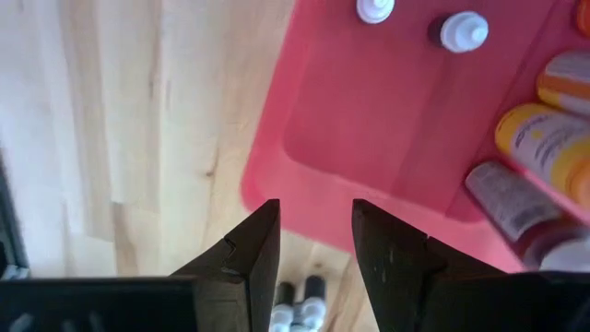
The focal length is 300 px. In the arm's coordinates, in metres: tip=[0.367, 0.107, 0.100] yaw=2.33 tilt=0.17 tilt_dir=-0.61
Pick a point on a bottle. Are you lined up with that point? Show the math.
Bottle: pixel (546, 235)
Spot straight below the gripper: (334, 132)
Gap right in the image: about 0.101 m
Gap up in the image: about -0.023 m
Image right, in the arm's axes = (cos(yaw), sin(yaw)) = (cos(2.33), sin(2.33)) = (-0.688, 0.725)
Image up, in the arm's axes = (-sin(yaw), cos(yaw)) = (-0.725, -0.688)
Move = gap right * image right + gap up * image up = 0.101 * (-0.688, 0.725) + (-0.023) * (-0.725, -0.688) = (-0.053, 0.089) m
Goal = tip + move = (0.367, 0.107) + (-0.053, 0.089) = (0.314, 0.196) m
Distance to move = sqrt((-0.053)^2 + 0.089^2) = 0.104 m
Lined up (within 0.02 m)? 0.104 >= 0.02, so no
